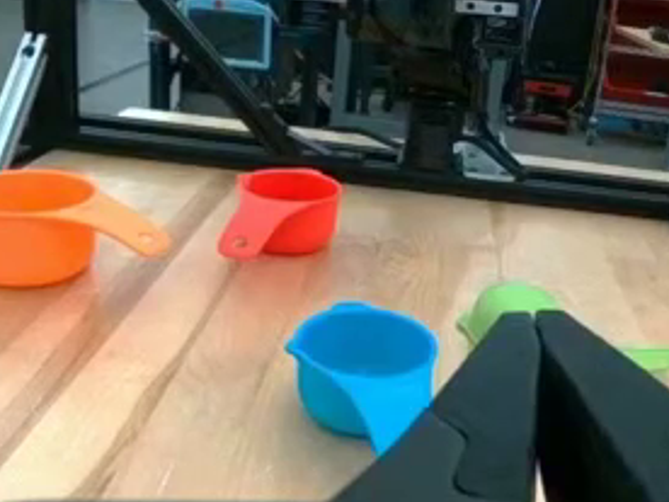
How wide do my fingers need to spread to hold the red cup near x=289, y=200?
7.5 centimetres
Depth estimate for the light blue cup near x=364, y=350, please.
42.1 centimetres
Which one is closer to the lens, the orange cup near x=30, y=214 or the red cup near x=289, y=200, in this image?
the orange cup
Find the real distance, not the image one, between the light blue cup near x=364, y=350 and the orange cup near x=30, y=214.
21.4 centimetres
